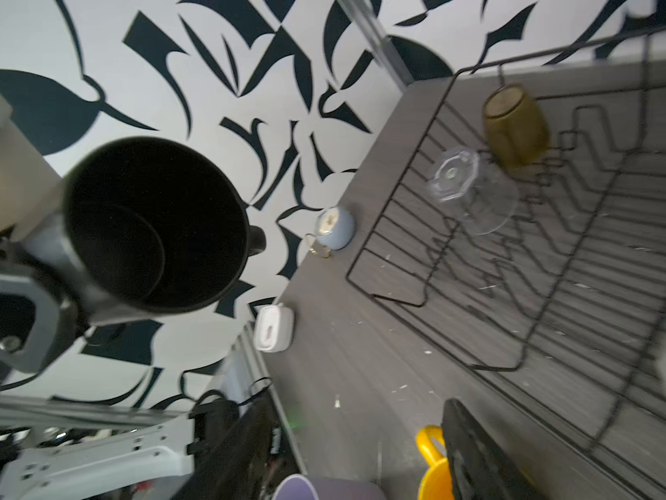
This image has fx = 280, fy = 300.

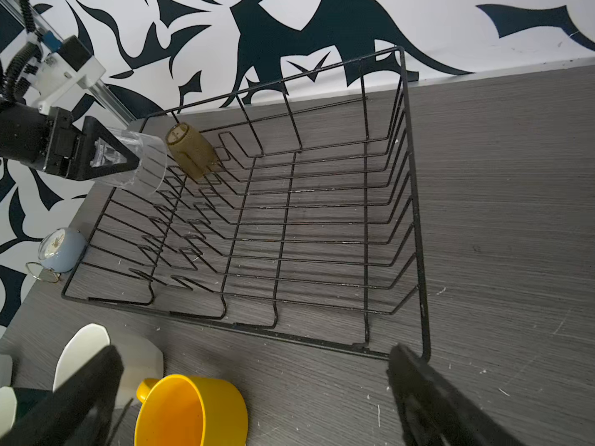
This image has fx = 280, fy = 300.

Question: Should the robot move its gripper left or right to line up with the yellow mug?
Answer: left

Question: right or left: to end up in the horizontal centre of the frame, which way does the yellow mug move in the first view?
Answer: left

